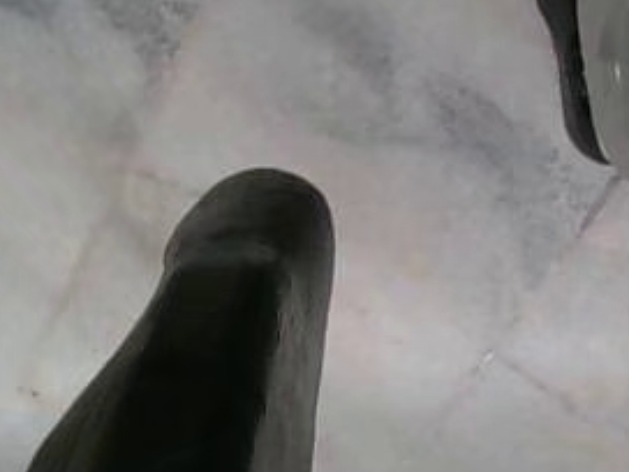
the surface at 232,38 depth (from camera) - 24in
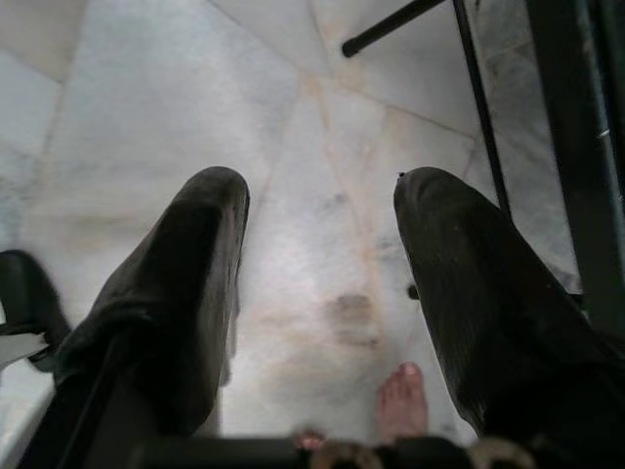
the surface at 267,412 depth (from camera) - 27in
